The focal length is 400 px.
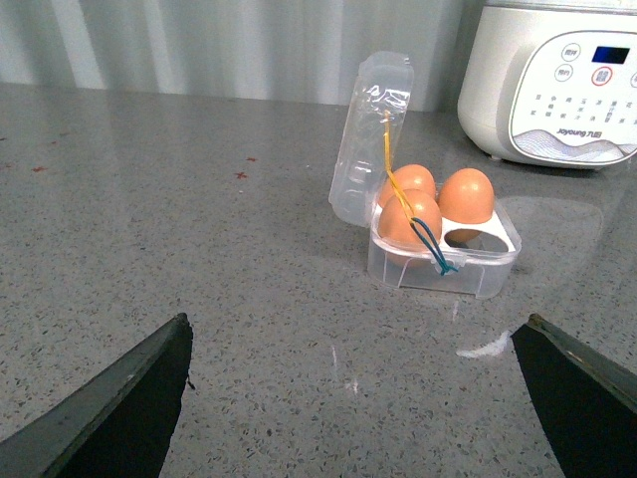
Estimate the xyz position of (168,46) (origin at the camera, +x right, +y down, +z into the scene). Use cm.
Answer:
(-26.3, -35.0, 69.4)

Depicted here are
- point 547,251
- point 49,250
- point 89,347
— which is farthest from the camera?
point 547,251

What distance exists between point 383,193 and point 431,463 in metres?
0.17

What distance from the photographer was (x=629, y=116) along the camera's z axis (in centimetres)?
41.8

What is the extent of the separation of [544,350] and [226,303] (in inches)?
7.83

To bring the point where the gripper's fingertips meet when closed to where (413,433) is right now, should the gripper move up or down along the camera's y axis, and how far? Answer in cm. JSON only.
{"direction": "down", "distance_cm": 6.7}

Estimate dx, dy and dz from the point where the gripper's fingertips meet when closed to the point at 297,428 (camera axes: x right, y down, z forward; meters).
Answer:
(-0.019, 0.064, 0.083)

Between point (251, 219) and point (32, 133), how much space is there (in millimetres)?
368

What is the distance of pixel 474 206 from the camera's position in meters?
0.29

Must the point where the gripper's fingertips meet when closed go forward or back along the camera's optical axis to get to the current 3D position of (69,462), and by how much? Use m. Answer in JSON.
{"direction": "back", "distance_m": 0.044}

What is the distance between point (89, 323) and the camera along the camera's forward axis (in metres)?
0.23

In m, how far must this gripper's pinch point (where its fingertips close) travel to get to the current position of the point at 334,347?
0.13

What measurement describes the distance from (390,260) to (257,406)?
125 mm

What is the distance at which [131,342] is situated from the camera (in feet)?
0.73

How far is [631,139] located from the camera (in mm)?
431

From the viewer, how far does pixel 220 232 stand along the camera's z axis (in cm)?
32.7

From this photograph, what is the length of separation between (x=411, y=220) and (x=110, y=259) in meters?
0.21

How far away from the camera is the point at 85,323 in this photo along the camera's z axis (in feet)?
0.77

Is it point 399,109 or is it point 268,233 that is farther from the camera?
point 268,233

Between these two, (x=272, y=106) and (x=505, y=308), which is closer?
(x=505, y=308)

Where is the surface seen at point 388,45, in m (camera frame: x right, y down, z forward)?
(0.120, -0.339, 0.669)

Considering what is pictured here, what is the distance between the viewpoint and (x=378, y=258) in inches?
10.66

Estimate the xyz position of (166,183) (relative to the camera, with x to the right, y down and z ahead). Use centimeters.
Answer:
(-15.2, -6.2, 40.0)

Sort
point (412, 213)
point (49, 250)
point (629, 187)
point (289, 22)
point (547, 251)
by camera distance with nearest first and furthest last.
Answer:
point (412, 213), point (49, 250), point (547, 251), point (629, 187), point (289, 22)

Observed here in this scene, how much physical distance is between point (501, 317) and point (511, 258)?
0.04 m

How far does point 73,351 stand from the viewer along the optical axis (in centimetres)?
21.6

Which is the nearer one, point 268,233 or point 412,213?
point 412,213
